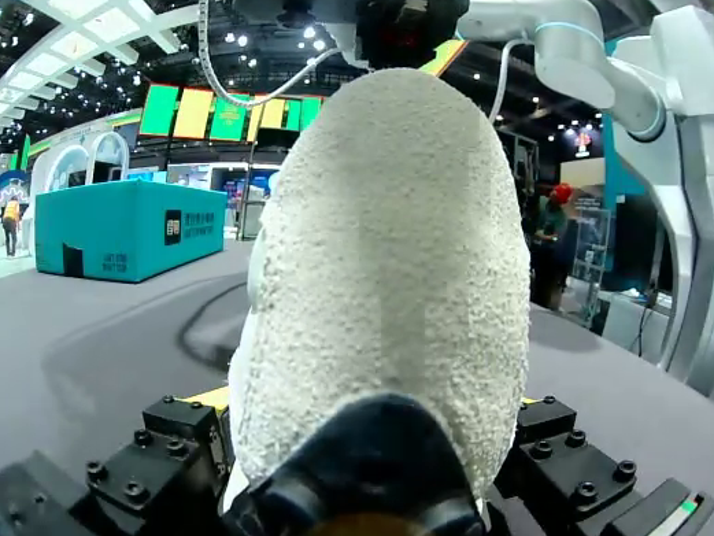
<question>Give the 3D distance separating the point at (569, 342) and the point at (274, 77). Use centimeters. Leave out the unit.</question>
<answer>599</answer>
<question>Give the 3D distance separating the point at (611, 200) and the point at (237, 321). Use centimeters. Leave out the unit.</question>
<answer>228</answer>
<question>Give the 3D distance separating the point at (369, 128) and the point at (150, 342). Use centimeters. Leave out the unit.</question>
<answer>22</answer>
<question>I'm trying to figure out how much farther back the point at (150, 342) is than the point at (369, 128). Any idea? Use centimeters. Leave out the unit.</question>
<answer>11</answer>
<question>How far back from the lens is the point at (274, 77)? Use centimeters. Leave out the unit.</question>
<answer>455</answer>
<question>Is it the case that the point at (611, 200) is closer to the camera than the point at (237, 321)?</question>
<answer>No.</answer>
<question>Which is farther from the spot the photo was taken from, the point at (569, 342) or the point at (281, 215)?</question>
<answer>point at (569, 342)</answer>
